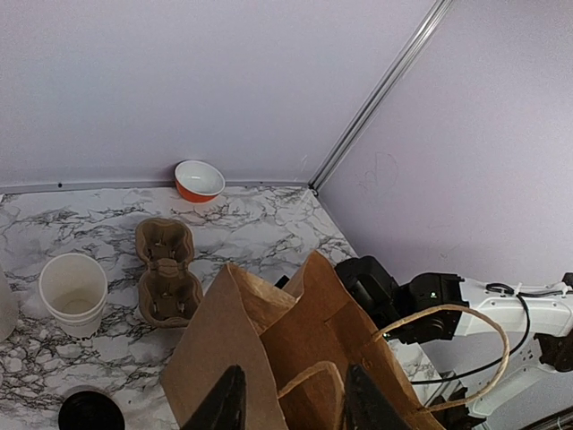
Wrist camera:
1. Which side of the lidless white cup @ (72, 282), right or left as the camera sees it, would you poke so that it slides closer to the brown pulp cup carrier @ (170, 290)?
left
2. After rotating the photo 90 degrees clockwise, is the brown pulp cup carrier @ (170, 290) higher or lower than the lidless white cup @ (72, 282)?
lower
